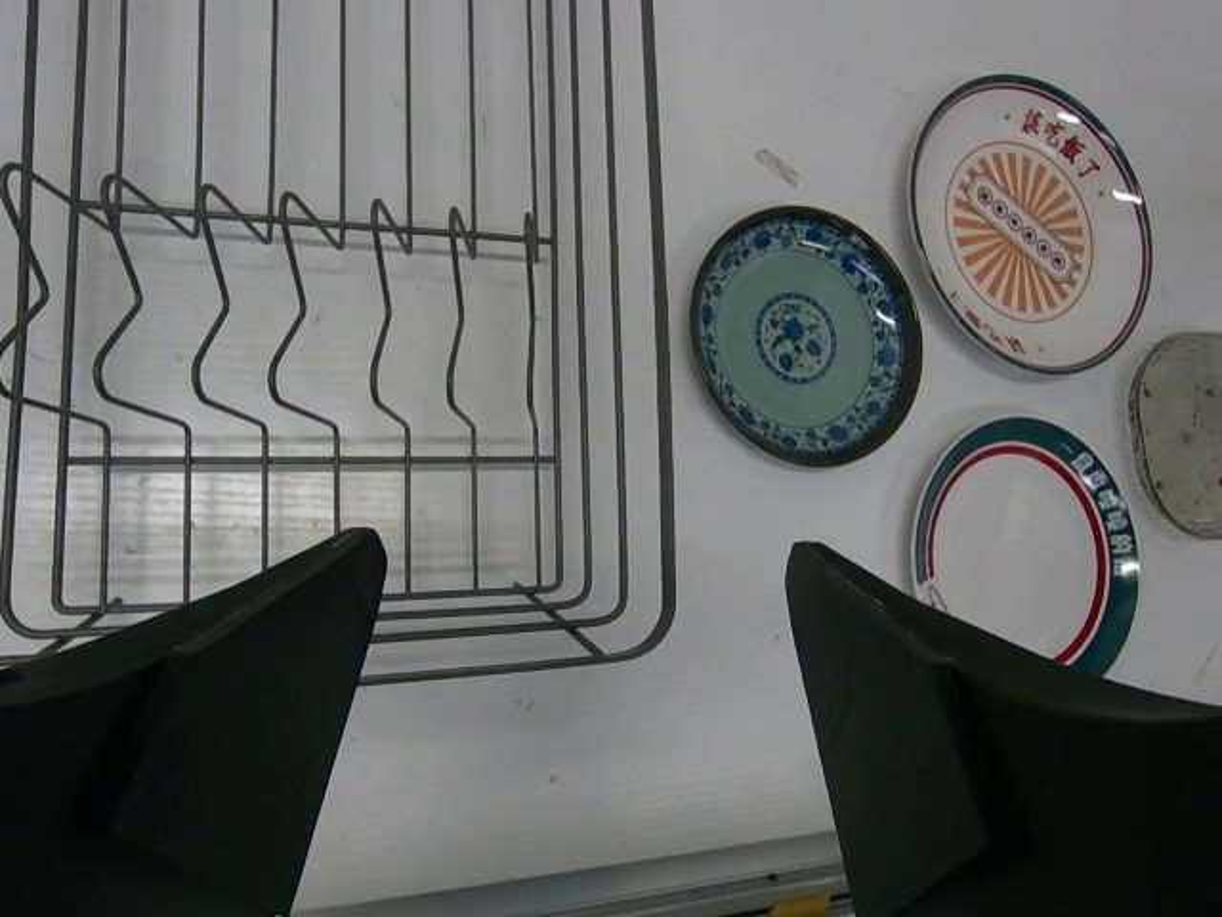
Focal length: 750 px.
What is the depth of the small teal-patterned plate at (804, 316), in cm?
43.4
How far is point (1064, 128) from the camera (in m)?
0.503
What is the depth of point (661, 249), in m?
0.388
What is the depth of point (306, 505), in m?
0.346
